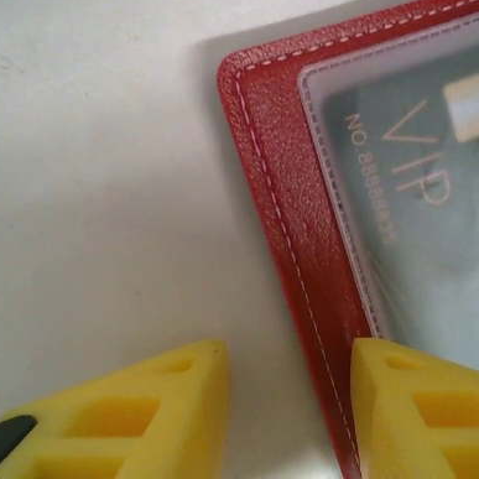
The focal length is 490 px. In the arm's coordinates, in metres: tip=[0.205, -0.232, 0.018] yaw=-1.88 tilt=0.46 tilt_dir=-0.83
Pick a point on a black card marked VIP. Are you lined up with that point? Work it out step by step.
Black card marked VIP: at (466, 182)
Where the gripper would land: (285, 354)
Gap right in the picture ≈ 0.035 m
Gap up in the picture ≈ 0.034 m
Picture right, in the arm's axes = (cos(yaw), sin(yaw)) = (cos(-1.88), sin(-1.88)) = (-0.304, -0.953)
Picture up, in the arm's axes = (-sin(yaw), cos(yaw)) = (0.953, -0.304)
Move = gap right · picture right + gap up · picture up = 0.035 · (-0.304, -0.953) + 0.034 · (0.953, -0.304) = (0.022, -0.044) m
New position = tip + move = (0.205, -0.232) + (0.022, -0.044) = (0.227, -0.276) m
Length of the move = √(0.022² + (-0.044)²) = 0.049 m
Lined up (within 0.02 m)? 0.049 ≥ 0.02, so no
